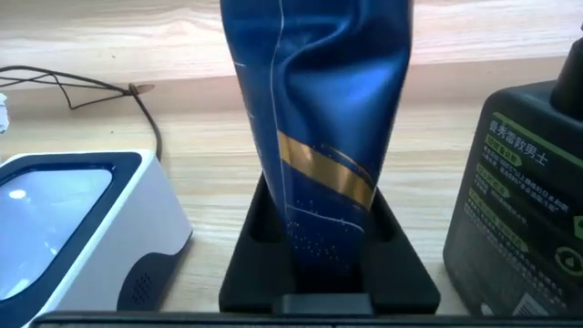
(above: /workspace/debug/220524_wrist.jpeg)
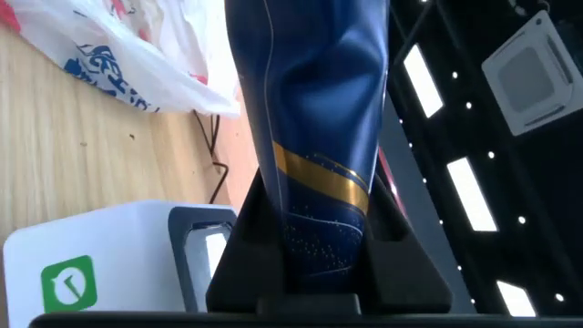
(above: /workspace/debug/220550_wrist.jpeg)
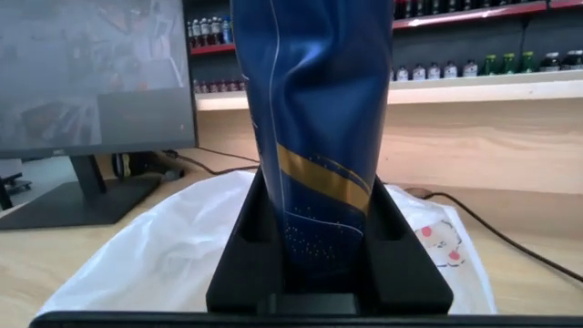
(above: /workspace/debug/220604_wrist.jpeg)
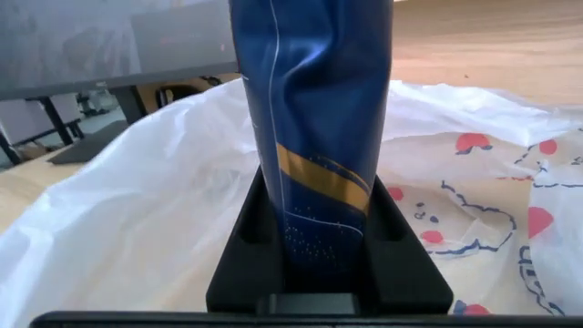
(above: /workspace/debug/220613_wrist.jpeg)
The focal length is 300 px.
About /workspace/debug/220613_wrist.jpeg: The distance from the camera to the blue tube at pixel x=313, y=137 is 2.4 inches.
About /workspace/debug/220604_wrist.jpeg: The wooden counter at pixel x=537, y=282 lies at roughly 11.5 inches from the camera.
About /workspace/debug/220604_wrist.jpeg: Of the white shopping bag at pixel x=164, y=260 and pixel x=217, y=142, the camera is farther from pixel x=217, y=142.
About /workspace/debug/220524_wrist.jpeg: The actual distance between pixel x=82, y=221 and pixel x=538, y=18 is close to 19.0 inches.
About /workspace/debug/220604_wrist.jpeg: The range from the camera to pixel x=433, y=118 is 18.6 inches.
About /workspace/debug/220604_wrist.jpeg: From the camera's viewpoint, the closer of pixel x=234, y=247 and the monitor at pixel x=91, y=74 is pixel x=234, y=247.
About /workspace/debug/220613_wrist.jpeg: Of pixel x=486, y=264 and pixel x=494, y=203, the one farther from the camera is pixel x=494, y=203.
